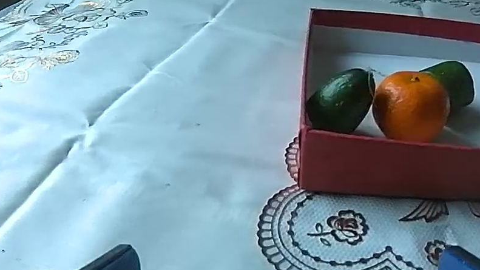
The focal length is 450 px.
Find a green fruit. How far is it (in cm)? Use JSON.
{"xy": [337, 108], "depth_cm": 23.2}
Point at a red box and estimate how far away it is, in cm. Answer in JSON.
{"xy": [469, 163], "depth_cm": 19.7}
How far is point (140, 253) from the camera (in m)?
0.178
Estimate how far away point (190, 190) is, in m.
0.213
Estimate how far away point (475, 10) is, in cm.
48.6
